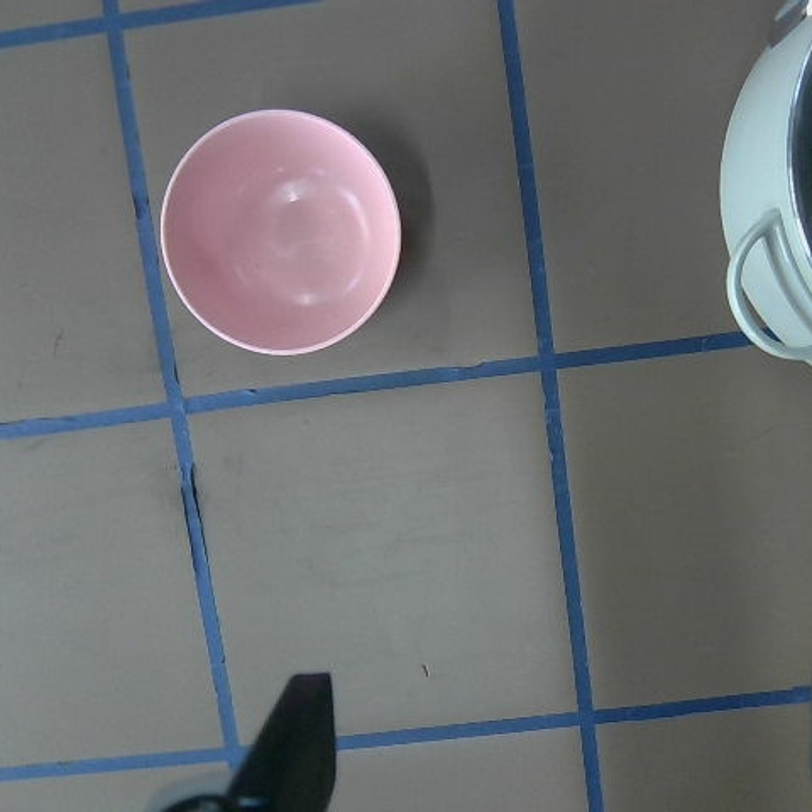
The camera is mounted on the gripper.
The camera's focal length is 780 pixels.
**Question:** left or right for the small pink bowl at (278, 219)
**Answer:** Left, as far as I can tell.

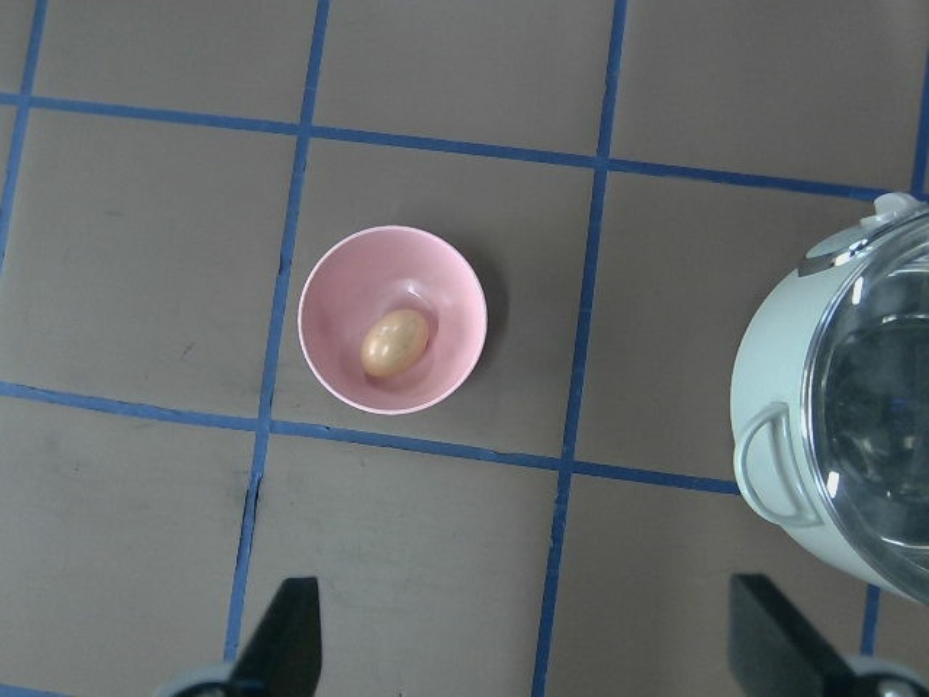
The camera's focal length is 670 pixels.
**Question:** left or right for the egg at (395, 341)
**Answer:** Left, as far as I can tell.

